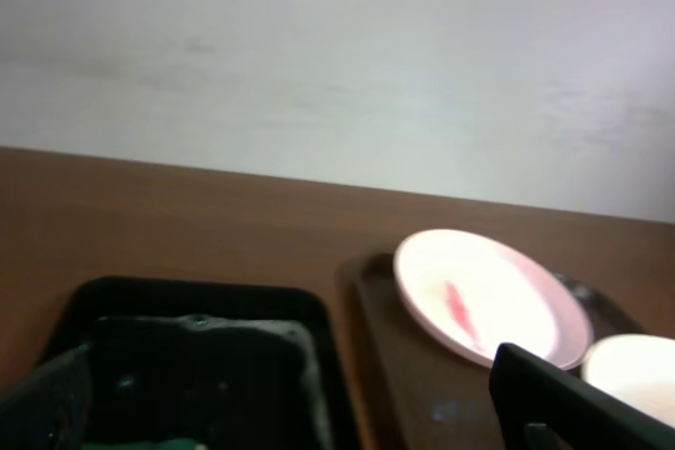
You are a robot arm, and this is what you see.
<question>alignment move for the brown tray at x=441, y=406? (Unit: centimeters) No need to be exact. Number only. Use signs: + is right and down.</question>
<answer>+11, +19</answer>
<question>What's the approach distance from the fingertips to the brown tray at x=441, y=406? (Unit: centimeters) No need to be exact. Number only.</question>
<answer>14</answer>
